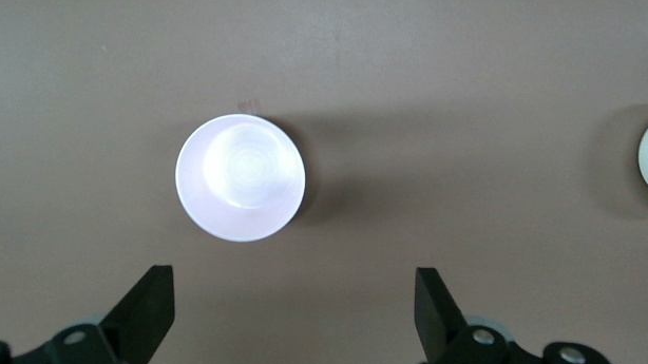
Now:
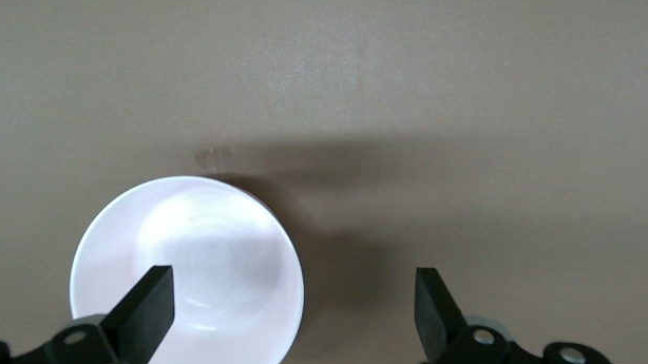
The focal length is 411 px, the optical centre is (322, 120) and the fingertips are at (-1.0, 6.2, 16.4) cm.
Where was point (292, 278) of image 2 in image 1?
[299, 176]
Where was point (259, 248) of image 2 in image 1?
[279, 161]
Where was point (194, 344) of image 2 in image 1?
[242, 216]
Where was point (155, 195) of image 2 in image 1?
[217, 127]
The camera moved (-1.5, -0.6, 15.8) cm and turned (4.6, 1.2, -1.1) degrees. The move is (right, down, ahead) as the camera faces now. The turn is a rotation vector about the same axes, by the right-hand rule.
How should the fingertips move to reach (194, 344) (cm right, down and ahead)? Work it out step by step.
In image 1: (242, 216)
Lens distortion: small
With the camera's turn undone = (242, 216) rotated by (-4.6, -1.2, 1.1) degrees = (229, 250)
Parallax in y = 250 - 344 = -94 px
Pixels from centre = 250 - 120 = 130 px
Depth = (focal length * move down - pixels from centre * move ahead) / parallax = (411 * (-0.6) - 130 * 15.8) / (-94) = (-246.6 - 2054) / (-94) = -2300.6 / (-94) = 24.5 cm
Right of the camera: about -7.7 cm
Down from the camera: about 13.5 cm
From the fingertips = (right, down, depth) - fingertips = (-7.7, 13.5, 24.5) - (-1.0, 6.2, 16.4) = (-6.7, 7.3, 8.1) cm
Between the fingers? no
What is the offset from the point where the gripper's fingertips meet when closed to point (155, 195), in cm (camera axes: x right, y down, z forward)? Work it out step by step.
In image 1: (217, 127)
Lens distortion: small
With the camera's turn undone = (217, 127) rotated by (-4.6, -1.2, 1.1) degrees = (207, 158)
Parallax in x = 207 - 155 = 52 px
Pixels from centre = 207 - 322 = -115 px
Depth = (focal length * move right - pixels from centre * move ahead) / parallax = (411 * (-1.5) - (-115) * 15.8) / 52 = (-616.5 - (-1817)) / 52 = 1200.5 / 52 = 23.1 cm
Right of the camera = (x - centre x) * depth / focal length = (155 - 322) * 23.1 / 411 = -9.4 cm
Down from the camera = (y - centre y) * depth / focal length = (195 - 120) * 23.1 / 411 = 4.2 cm
From the fingertips = (right, down, depth) - fingertips = (-9.4, 4.2, 23.1) - (-1.0, 6.2, 16.4) = (-8.4, -2.0, 6.7) cm
Between the fingers? no
